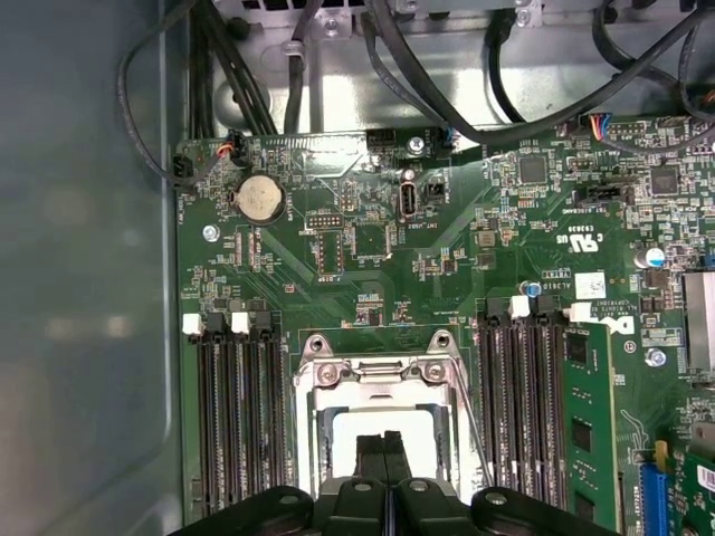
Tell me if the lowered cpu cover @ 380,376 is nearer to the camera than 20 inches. yes
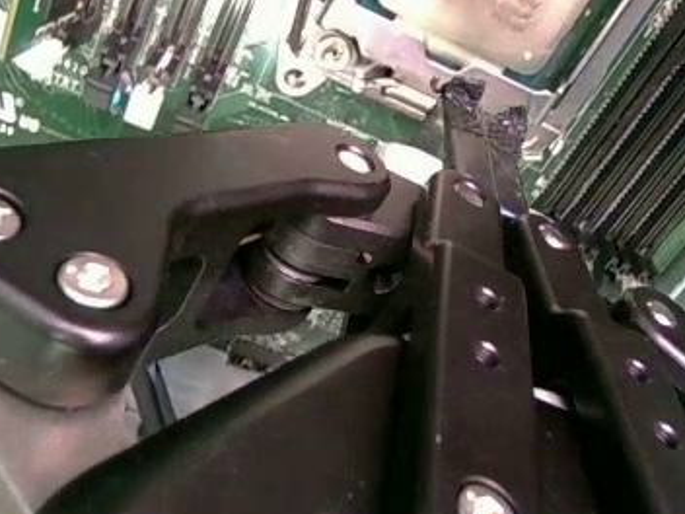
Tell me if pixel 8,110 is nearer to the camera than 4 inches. no
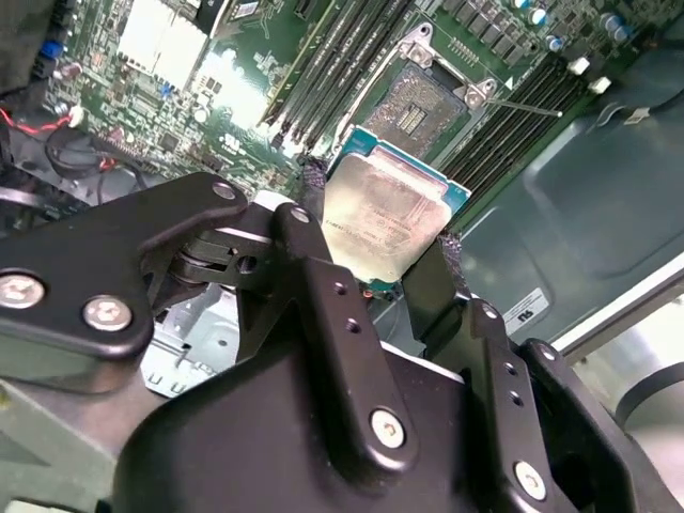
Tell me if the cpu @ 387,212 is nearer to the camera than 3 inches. no
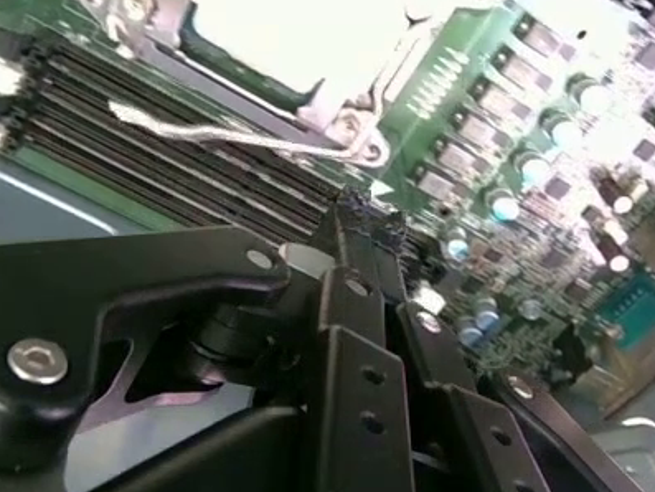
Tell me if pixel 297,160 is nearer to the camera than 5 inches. no
